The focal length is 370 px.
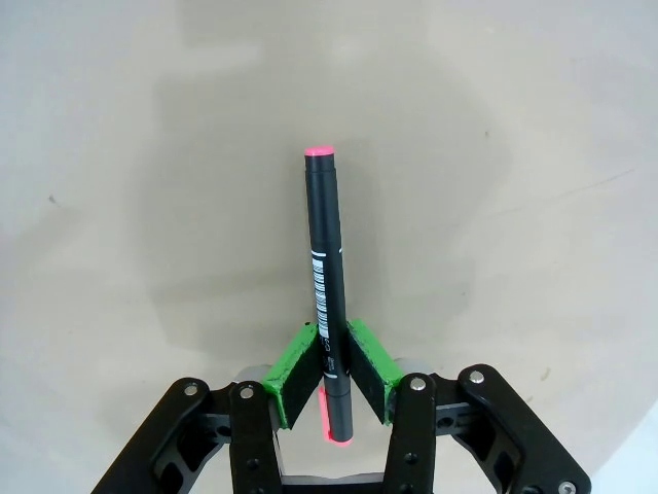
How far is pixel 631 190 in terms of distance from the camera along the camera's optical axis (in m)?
0.13

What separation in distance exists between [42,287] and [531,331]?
23.1cm

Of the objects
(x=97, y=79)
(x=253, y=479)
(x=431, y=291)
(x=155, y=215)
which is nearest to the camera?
(x=253, y=479)

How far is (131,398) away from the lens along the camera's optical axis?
16.3cm

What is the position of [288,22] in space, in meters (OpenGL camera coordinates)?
(-0.012, 0.070, -0.097)

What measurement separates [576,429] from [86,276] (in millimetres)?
339

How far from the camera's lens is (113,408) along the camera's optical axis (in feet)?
0.55

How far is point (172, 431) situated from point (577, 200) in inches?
6.65

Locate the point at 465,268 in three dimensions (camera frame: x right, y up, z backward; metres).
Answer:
(0.054, -0.006, -0.143)

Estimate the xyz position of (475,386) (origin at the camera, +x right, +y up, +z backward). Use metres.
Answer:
(0.041, -0.037, -0.096)

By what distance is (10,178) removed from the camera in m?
0.11

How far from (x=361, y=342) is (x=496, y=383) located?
0.161ft

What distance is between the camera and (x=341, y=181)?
0.402 ft

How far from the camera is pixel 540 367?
181 mm

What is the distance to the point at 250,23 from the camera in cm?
9.6

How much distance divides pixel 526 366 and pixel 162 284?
0.604 feet

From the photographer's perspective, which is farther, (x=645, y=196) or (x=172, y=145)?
(x=645, y=196)

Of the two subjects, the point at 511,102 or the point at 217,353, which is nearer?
the point at 511,102

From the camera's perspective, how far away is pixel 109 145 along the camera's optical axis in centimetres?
10.8

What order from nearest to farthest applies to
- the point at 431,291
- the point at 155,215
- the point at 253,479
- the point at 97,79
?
the point at 253,479, the point at 97,79, the point at 155,215, the point at 431,291

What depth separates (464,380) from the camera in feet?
0.33

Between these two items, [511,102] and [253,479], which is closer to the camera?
[253,479]

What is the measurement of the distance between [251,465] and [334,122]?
9.9 centimetres
